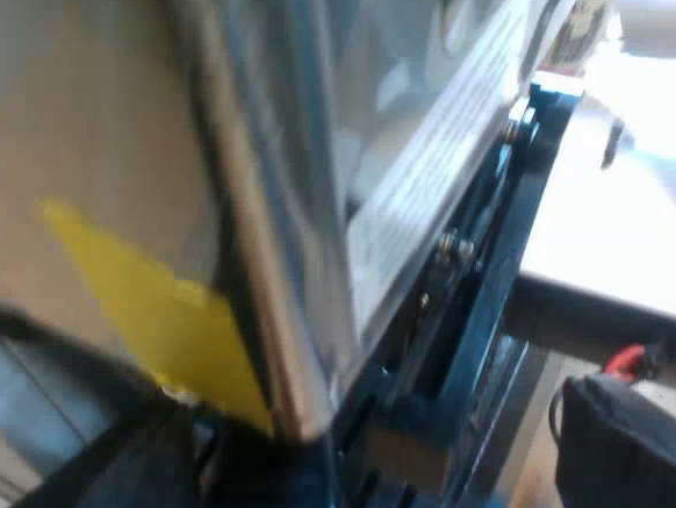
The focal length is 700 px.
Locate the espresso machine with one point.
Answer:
[283,215]

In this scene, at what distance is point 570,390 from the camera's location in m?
0.110

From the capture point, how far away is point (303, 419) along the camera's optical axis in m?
0.091

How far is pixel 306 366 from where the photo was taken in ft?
0.282

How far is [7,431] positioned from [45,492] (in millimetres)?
146

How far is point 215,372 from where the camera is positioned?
0.093 m

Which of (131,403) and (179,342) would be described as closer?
(179,342)

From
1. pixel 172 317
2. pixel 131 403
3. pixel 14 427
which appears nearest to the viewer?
pixel 172 317

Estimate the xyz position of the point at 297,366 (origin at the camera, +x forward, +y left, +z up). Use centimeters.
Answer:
(8.5, 0.5, -1.4)

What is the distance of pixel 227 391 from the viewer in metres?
0.094

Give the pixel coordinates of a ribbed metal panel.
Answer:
(434, 180)

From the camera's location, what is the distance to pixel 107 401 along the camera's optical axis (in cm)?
25.3

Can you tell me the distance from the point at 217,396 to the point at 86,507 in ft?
0.073

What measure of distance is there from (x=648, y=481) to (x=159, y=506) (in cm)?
6.6

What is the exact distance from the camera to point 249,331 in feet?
0.269

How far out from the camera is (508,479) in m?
0.280

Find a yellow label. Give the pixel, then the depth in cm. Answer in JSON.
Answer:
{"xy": [167, 320], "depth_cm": 9.0}

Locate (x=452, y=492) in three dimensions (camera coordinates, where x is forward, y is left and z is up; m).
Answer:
(0.265, -0.043, -0.091)

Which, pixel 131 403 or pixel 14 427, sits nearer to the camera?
pixel 14 427
